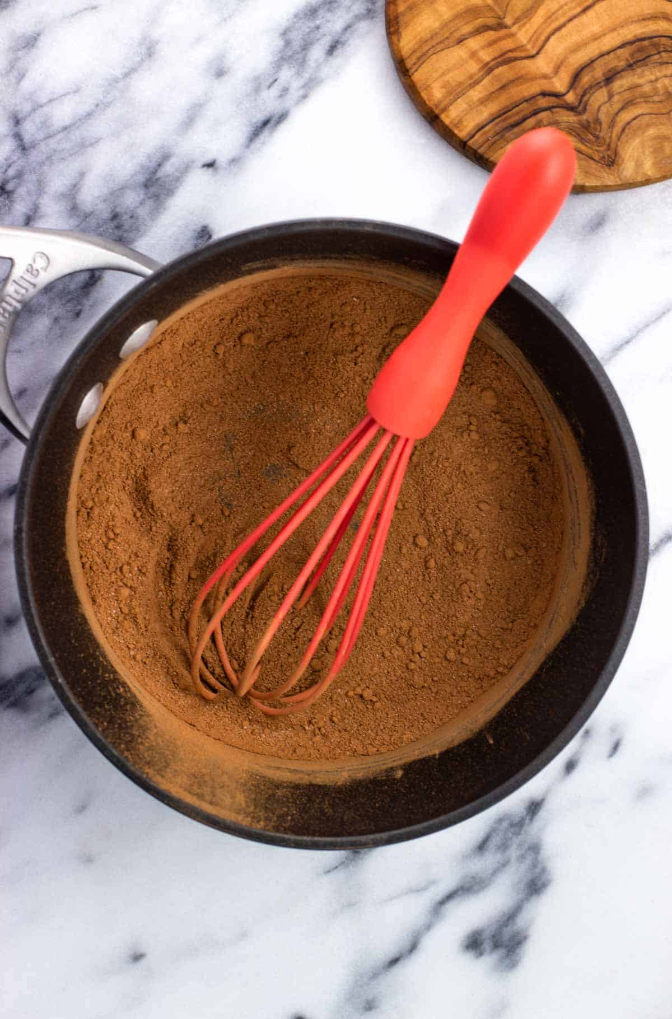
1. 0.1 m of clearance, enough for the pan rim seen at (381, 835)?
No.
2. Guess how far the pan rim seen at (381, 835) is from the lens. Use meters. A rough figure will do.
0.45
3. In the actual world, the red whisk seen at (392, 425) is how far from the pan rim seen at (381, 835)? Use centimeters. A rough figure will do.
14
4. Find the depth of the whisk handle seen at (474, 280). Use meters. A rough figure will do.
0.41
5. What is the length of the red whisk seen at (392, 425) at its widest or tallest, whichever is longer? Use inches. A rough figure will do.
8
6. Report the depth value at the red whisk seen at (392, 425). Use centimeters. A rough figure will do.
42
